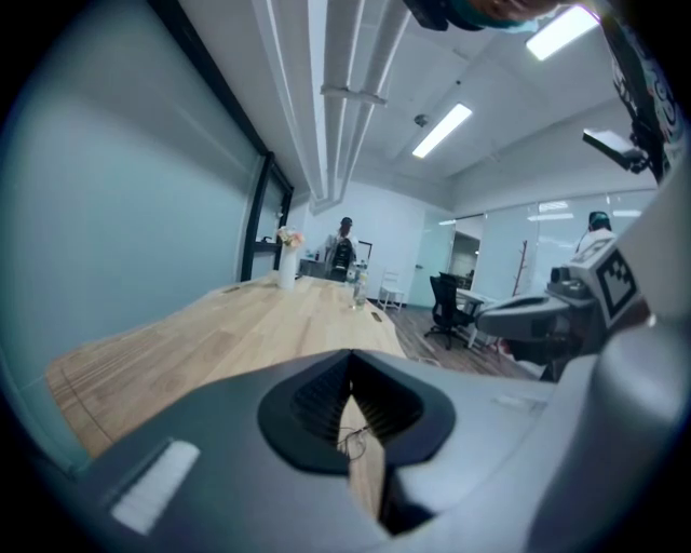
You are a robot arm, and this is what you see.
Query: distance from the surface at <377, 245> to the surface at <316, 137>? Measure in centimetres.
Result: It comes to 277.3 cm.
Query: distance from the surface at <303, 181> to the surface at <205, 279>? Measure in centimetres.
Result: It comes to 182.2 cm.
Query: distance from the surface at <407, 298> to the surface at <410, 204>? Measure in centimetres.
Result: It comes to 241.3 cm.
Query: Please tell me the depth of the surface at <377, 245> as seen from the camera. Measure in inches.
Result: The surface at <377, 245> sits about 151.0 in away.
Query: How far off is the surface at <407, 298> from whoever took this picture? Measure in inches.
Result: About 156.3 in from the camera.
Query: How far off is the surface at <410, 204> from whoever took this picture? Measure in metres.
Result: About 3.856 m from the camera.
